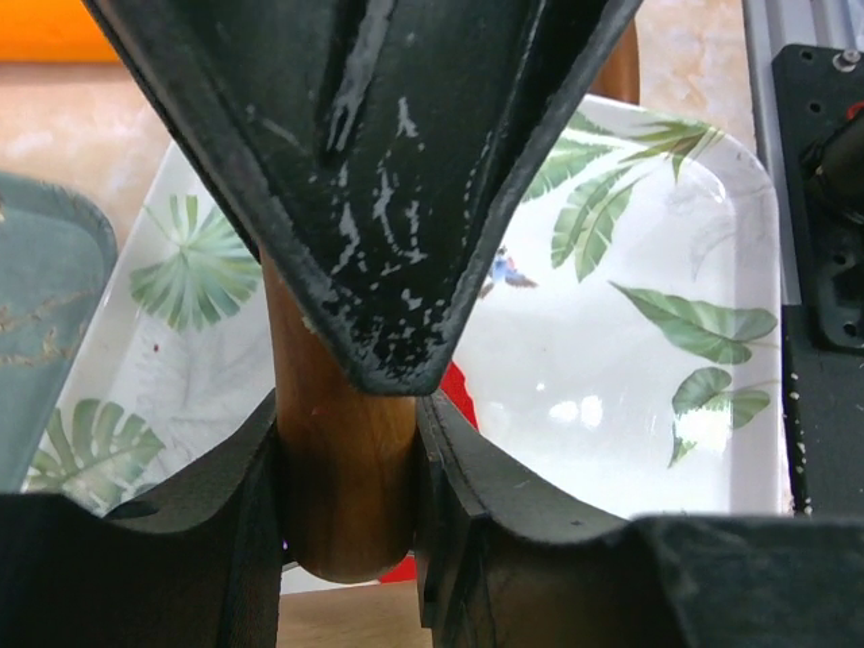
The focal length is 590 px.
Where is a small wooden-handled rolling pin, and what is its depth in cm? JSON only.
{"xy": [343, 428], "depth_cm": 10.1}
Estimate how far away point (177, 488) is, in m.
0.083
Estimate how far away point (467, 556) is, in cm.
8.3
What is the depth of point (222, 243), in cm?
29.9
